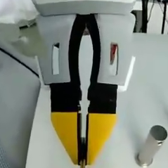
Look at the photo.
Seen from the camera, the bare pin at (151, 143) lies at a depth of 0.132 metres.
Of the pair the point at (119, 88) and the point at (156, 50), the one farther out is the point at (156, 50).
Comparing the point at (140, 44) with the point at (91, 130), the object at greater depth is the point at (140, 44).
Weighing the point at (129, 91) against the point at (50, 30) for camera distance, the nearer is the point at (50, 30).
